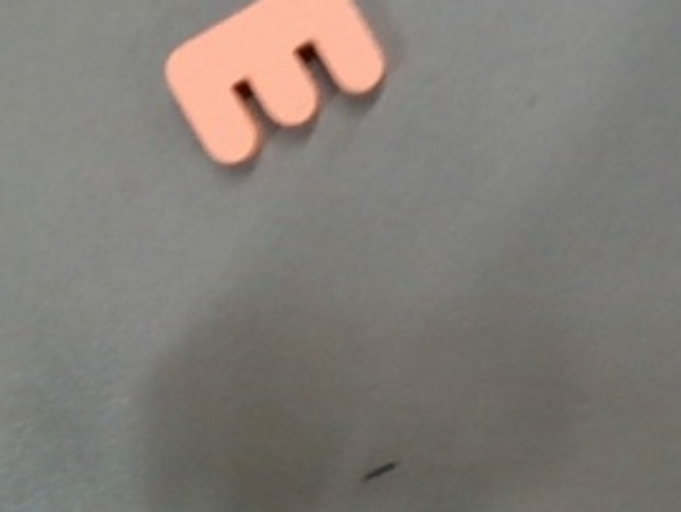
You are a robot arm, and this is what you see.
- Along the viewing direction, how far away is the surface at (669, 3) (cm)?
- 15.6 centimeters
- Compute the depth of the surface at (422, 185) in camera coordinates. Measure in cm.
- 16.4 centimeters
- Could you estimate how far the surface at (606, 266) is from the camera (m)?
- 0.162 meters
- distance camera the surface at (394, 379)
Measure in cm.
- 16.8 centimeters
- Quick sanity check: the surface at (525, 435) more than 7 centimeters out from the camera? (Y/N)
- Y
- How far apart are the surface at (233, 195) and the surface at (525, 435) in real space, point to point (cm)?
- 6.4 centimeters
